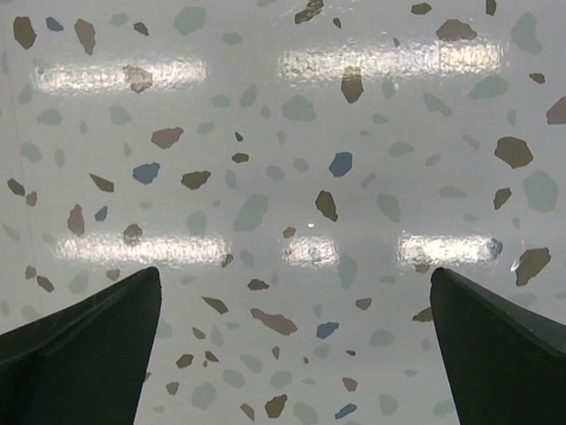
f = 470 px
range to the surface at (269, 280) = 12 inches
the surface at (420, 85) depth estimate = 10 inches
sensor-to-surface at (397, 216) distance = 11 inches
